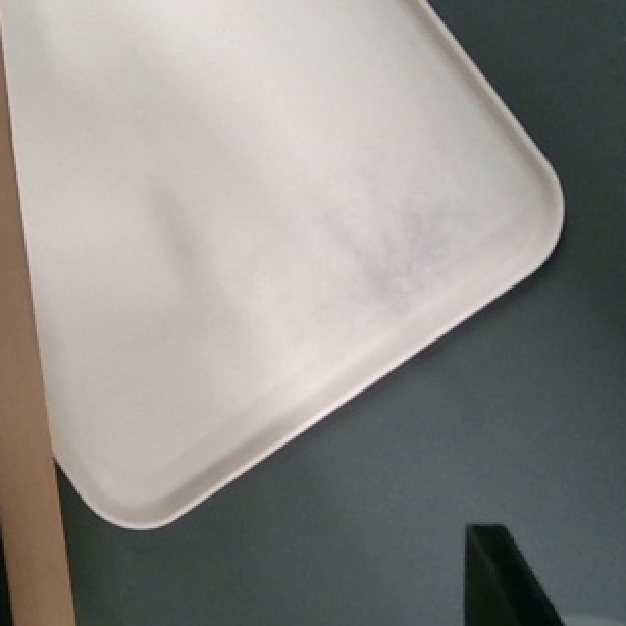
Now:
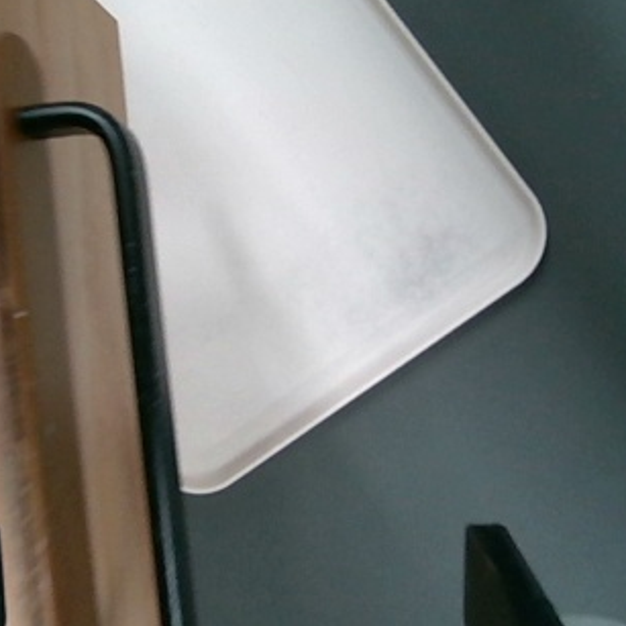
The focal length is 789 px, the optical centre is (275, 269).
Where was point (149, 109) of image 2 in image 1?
[68, 58]
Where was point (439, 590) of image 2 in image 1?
out of view
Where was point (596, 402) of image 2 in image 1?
[623, 418]
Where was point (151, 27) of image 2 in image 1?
out of view
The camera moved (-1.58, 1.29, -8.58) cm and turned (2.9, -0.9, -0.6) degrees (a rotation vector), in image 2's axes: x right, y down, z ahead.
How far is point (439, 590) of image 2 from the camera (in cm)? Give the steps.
In image 1: out of view, so can't triangulate
Depth by eye ≈ 44.5 cm
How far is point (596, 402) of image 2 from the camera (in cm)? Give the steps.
In image 1: (623, 418)
Lens distortion: small
Without the rotation = (623, 418) rotated by (-2.9, 0.9, 0.6) degrees = (640, 465)
Disparity in y = 465 − 402 = 63 px
Pixels from centre = 465 − 269 = 196 px
Depth = (focal length × move down − pixels from centre × move ahead) / disparity = (789 × 1.29 − 196 × (-8.58)) / 63 = (1017.81 − (-1681.68)) / 63 = 2699.49 / 63 = 42.8 cm
